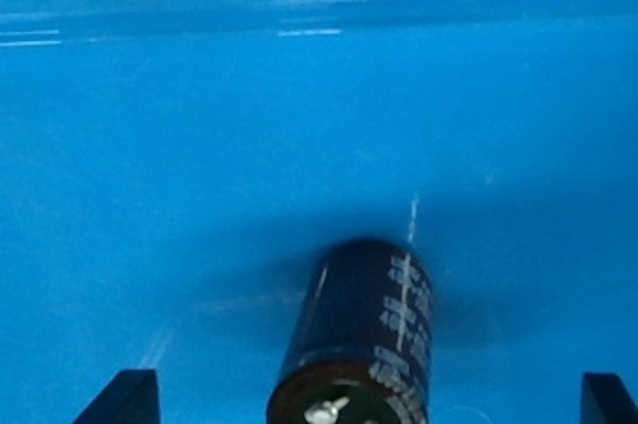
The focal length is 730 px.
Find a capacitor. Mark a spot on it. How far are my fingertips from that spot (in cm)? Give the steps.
Where the fingertips would meet: pixel (369, 414), depth ≈ 16.4 cm
Capacitor: pixel (357, 363), depth ≈ 12.4 cm
Ahead = object depth - fingertip depth = 12.4 - 16.4 = -4.0 cm
Right of the fingertips ≈ 0.1 cm
Down from the fingertips ≈ -2.4 cm
Straight-line distance = √(ahead² + right² + down²) = √((-4.0)² + 0.1² + (-2.4)²) = 4.7 cm
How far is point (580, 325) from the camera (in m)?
0.175
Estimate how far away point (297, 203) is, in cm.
16.7
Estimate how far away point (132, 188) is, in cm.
16.7
